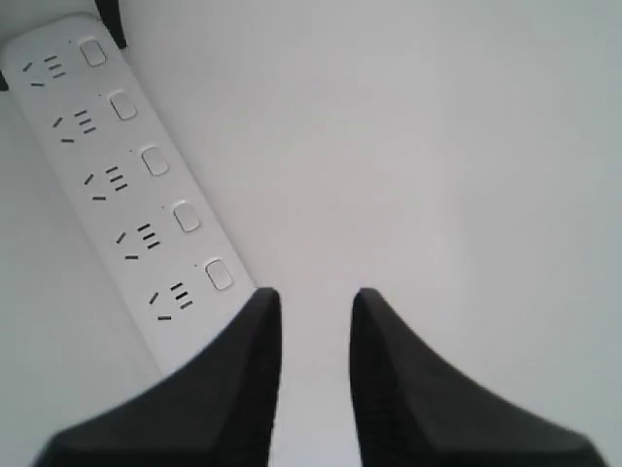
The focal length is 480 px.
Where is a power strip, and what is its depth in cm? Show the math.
Position in the image: (169, 257)
Endpoints: (78, 213), (181, 157)
Size in the image = √((181 − 78)² + (213 − 157)²) = 117 px
Physical size ≈ 7.0 cm
Depth = focal length × physical size / size in the image = 480 × 7.0 / 117 = 28.7 cm
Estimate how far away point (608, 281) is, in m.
0.36
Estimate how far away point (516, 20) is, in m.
0.41
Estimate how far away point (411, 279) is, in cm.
34.3
